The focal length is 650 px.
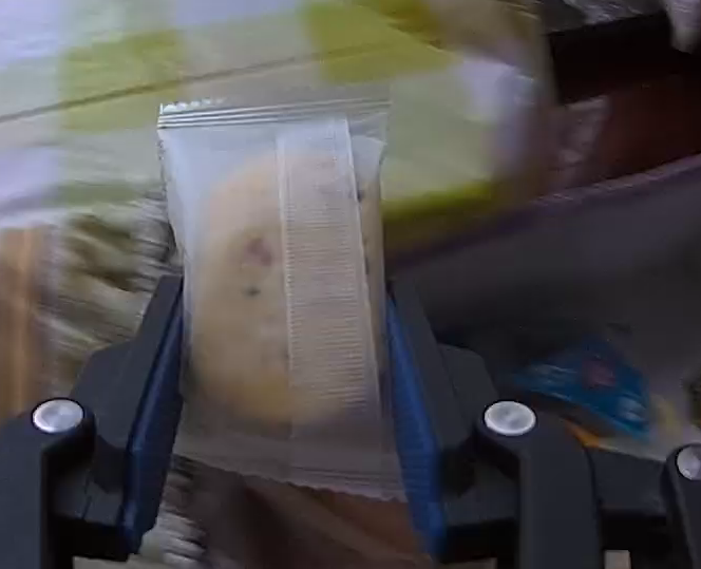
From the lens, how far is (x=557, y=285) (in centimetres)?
33.5

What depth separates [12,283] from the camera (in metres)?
0.167

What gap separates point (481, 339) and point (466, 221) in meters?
0.084

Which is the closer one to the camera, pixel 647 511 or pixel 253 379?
pixel 647 511

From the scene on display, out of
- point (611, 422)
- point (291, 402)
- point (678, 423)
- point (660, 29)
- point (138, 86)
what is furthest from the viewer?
point (660, 29)

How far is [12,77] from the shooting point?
25.6cm

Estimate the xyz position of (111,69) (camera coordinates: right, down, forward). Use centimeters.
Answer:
(-10.5, -9.2, 26.0)

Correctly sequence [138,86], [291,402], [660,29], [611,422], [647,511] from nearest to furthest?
[647,511] → [291,402] → [138,86] → [611,422] → [660,29]

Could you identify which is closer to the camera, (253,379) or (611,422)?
(253,379)

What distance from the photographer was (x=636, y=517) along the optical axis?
7.5 centimetres

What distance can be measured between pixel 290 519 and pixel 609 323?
21.2 centimetres

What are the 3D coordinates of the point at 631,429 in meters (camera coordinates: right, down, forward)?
(0.135, 0.075, 0.290)

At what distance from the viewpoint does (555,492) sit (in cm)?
7.2

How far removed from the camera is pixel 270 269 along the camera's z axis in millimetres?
115

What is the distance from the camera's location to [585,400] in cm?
28.9

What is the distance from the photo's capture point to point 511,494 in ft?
0.254

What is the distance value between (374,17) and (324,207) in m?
0.186

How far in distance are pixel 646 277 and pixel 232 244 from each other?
1.082 ft

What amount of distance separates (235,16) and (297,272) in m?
0.203

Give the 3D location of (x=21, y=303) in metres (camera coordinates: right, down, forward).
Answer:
(-0.090, 0.009, 0.165)

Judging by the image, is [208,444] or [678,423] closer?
[208,444]

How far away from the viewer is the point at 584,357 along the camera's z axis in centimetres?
29.9

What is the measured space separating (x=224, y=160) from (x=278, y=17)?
0.582 feet
